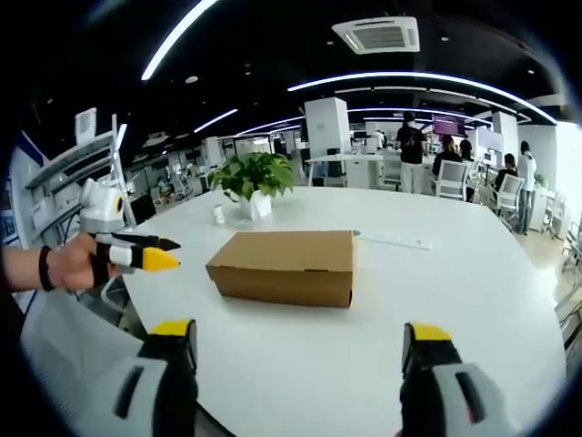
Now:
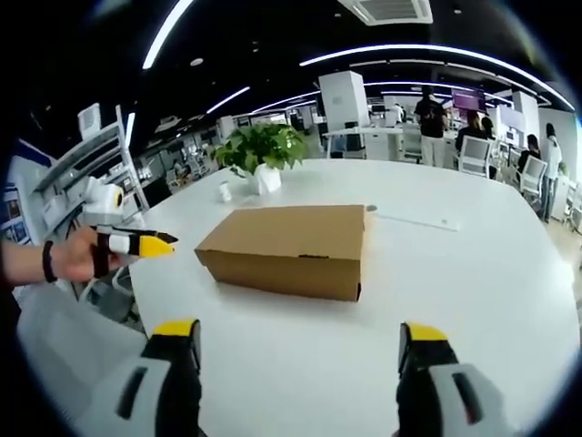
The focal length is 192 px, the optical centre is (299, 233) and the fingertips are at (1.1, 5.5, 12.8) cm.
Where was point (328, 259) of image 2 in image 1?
[328, 272]
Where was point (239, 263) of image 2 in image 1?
[249, 277]
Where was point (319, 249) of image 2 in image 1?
[318, 265]
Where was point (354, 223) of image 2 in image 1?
[346, 245]
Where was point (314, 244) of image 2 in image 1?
[313, 261]
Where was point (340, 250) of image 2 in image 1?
[337, 265]
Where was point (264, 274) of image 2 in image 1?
[270, 287]
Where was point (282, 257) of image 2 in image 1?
[290, 271]
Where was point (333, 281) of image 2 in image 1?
[332, 291]
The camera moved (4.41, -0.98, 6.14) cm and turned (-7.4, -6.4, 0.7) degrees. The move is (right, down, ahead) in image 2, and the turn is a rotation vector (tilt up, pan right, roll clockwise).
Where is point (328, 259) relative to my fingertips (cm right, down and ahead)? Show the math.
In image 1: (328, 272)
Lens distortion: small
Without the rotation = (328, 272) rotated by (7.4, 6.4, -0.7) degrees = (350, 247)
Parallax in x = 350 - 328 = 22 px
Pixels from centre = 350 - 299 = 51 px
Depth = (focal length * move right - pixels from centre * move ahead) / parallax = (192 * 4.41 - 51 * 6.14) / 22 = (846.72 - 313.14) / 22 = 533.58 / 22 = 24.3 cm
Right of the camera = (x - centre x) * depth / focal length = (328 - 299) * 24.3 / 192 = 3.7 cm
Down from the camera = (y - centre y) * depth / focal length = (259 - 233) * 24.3 / 192 = 3.3 cm
From the fingertips = (right, down, depth) - fingertips = (3.7, 3.3, 24.3) - (1.1, 5.5, 12.8) = (2.6, -2.2, 11.5) cm
Between the fingers? no
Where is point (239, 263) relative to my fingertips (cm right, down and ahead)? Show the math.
In image 1: (249, 277)
Lens distortion: small
Without the rotation = (249, 277) rotated by (7.4, 6.4, -0.7) degrees = (273, 251)
Parallax in x = 273 - 239 = 34 px
Pixels from centre = 273 - 299 = -26 px
Depth = (focal length * move right - pixels from centre * move ahead) / parallax = (192 * 4.41 - (-26) * 6.14) / 34 = (846.72 - (-159.64)) / 34 = 1006.36 / 34 = 29.6 cm
Right of the camera ≈ -9.6 cm
Down from the camera ≈ 4.8 cm
From the fingertips = (right, down, depth) - fingertips = (-9.6, 4.8, 29.6) - (1.1, 5.5, 12.8) = (-10.7, -0.7, 16.8) cm
Between the fingers? no
